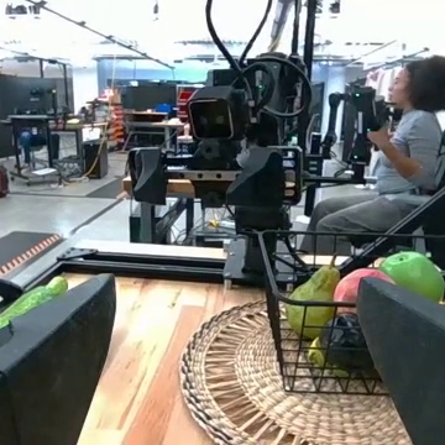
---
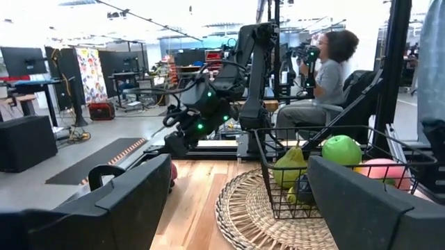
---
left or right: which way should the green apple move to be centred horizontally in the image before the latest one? Left
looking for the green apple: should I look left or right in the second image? Right
